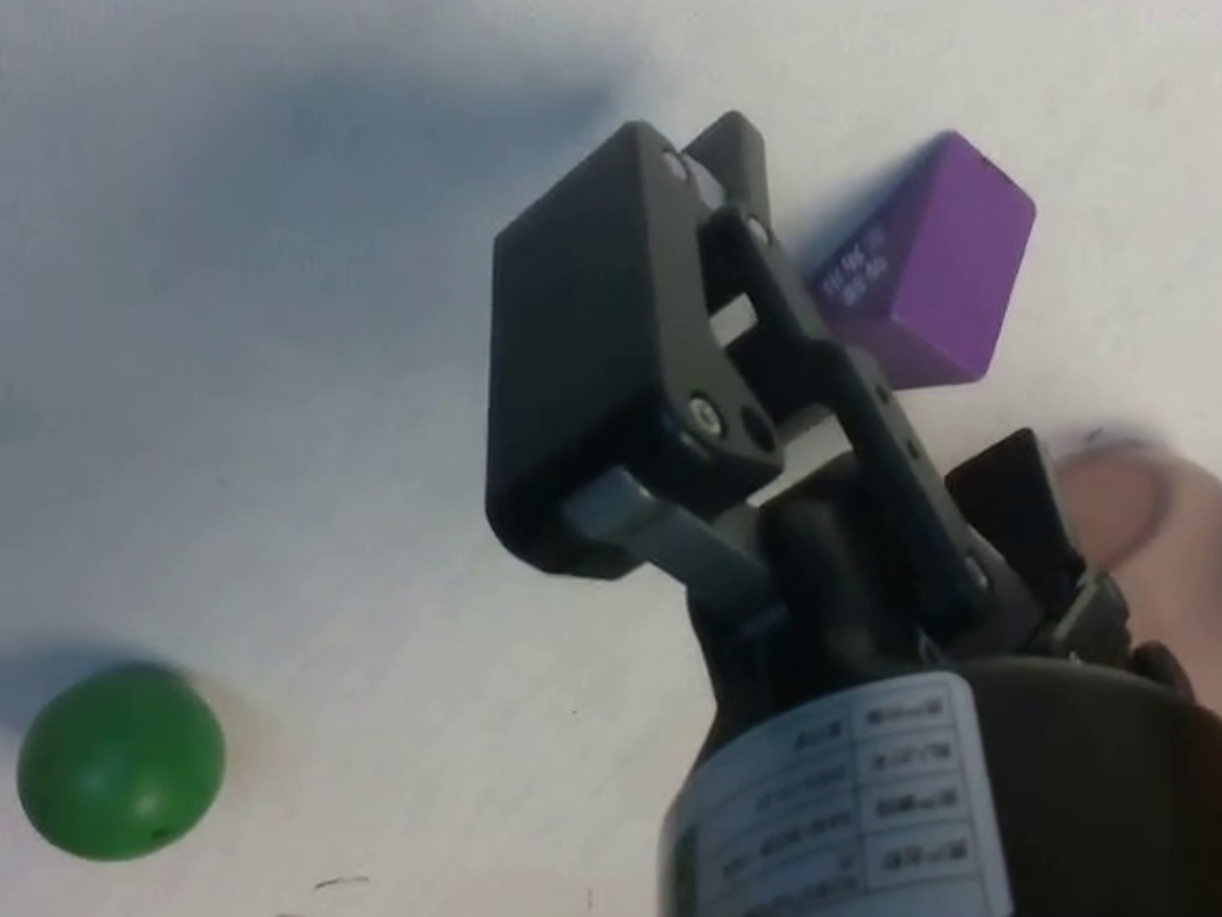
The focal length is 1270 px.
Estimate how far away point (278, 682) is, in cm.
32.2
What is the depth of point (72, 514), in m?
0.279
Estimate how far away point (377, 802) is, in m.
0.358
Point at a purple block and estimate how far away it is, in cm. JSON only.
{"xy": [913, 291], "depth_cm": 24.7}
